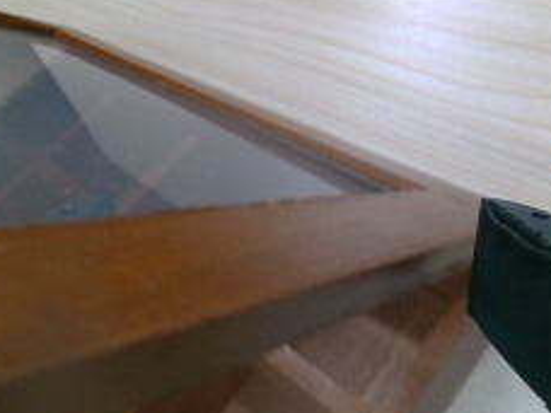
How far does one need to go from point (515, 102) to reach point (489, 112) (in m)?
0.013

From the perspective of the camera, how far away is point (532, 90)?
0.259 metres

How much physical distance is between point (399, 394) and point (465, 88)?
15.8cm

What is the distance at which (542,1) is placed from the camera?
0.964 feet

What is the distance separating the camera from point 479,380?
0.189 m

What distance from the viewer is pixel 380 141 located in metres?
0.264

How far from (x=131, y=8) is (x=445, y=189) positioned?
0.305 meters

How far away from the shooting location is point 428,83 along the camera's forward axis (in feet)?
0.916

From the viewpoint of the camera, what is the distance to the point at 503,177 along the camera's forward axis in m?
0.234

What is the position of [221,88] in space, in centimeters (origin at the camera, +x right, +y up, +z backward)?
(-3.4, 7.3, -32.2)

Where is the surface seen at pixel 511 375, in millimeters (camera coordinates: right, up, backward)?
(82, -59, -188)

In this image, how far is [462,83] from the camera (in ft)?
0.895

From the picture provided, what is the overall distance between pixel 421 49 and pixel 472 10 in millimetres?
41

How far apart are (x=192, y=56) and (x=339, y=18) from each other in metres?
0.100

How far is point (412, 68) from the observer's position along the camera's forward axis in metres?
0.289

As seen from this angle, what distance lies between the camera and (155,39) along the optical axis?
37.3 centimetres

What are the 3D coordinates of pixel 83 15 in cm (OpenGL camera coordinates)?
(-16.0, 15.9, -42.6)
